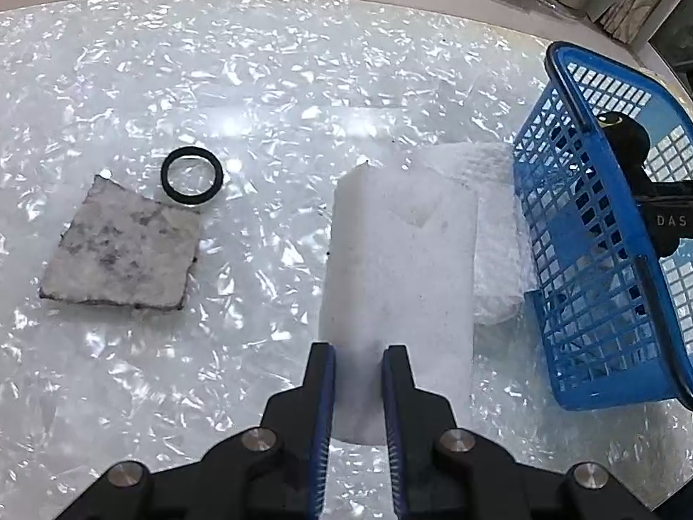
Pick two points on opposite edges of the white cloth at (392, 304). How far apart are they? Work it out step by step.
True size ≈ 4.7 cm
Endpoints: (321, 302), (472, 308)
Size in the image = √((472 − 321)² + (308 − 302)²) = 151 px
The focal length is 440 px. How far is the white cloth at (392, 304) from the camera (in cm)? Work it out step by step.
Distance from the camera = focal length × true size / size in the image = 440 × 4.7 / 151 = 13.7 cm
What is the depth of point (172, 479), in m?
0.07
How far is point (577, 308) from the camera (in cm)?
26.4
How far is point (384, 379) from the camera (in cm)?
11.1
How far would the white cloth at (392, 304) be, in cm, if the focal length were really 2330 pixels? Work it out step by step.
Distance from the camera = focal length × true size / size in the image = 2330 × 4.7 / 151 = 72.5 cm
